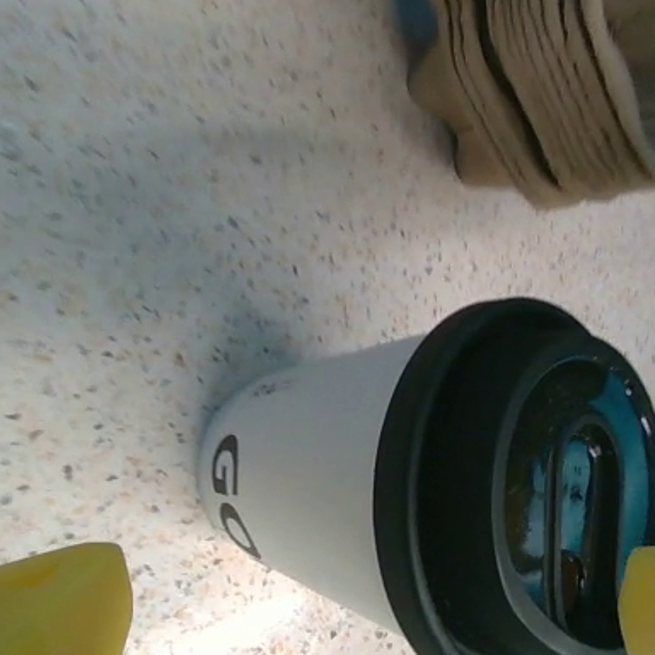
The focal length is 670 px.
[request] How far does the hand need to go straight ahead to be even with the black lid? Give it in cm. Leave out the unit.
[reply] 3.8
[request] Is the black lid leftward or rightward of the gripper?
[reply] right
